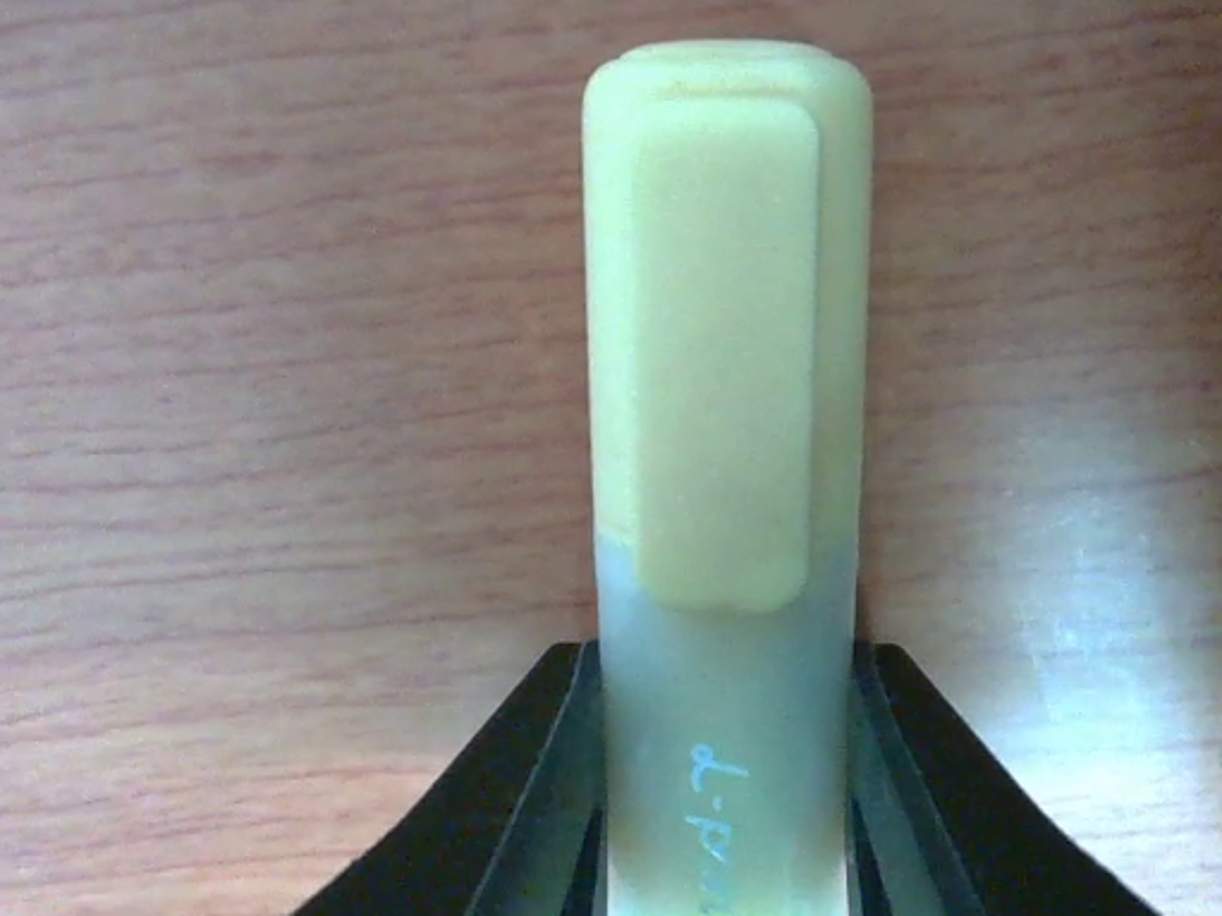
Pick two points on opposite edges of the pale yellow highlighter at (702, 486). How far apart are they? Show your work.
True span ≈ 2.4 cm
Edge pixels: (594, 486), (859, 486)
Apparent span = 859 - 594 = 265 px
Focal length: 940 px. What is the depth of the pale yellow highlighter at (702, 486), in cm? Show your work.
Distance from the camera = focal length × true span / apparent span = 940 × 2.4 / 265 = 8.5 cm
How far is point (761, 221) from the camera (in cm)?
7.7
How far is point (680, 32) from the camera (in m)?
0.085
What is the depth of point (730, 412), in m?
0.079
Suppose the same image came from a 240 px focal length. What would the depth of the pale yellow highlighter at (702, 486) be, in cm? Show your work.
Distance from the camera = focal length × true span / apparent span = 240 × 2.4 / 265 = 2.2 cm
